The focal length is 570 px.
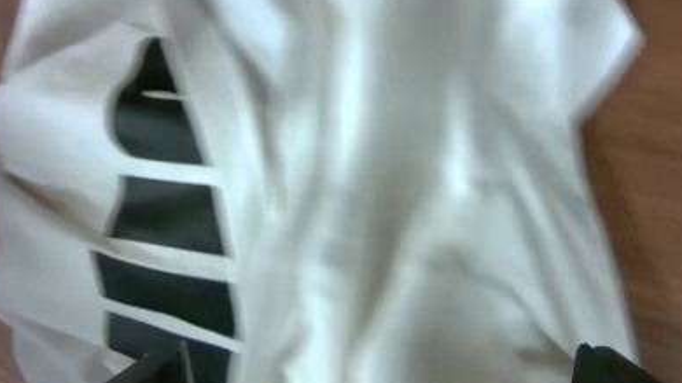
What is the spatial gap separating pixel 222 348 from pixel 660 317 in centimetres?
14.1

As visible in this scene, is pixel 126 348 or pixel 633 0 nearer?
pixel 633 0

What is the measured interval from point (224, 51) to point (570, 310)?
0.428ft

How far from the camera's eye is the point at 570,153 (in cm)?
16.9

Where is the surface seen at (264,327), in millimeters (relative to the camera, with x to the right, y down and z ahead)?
(-20, 37, 161)

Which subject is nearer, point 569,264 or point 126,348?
point 569,264

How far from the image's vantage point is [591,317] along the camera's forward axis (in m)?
0.16

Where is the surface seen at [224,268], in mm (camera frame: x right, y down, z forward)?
(-35, 23, 177)

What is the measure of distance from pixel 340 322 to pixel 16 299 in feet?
0.45

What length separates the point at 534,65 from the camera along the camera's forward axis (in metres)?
0.16

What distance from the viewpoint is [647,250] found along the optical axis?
17.6cm

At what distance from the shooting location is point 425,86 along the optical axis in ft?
0.52

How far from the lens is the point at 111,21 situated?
219mm

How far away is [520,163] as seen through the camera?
163 mm

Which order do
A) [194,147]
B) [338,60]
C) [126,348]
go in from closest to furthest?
[338,60], [194,147], [126,348]

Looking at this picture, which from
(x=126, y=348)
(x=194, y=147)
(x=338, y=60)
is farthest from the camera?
(x=126, y=348)

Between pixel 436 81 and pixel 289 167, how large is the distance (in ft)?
0.16

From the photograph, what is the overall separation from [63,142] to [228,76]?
66mm

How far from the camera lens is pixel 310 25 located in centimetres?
16.3

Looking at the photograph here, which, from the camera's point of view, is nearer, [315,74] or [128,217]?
[315,74]

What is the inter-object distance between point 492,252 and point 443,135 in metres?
0.04

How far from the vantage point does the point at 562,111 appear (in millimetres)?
167

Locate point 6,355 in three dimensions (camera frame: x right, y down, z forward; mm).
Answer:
(-169, 83, 308)
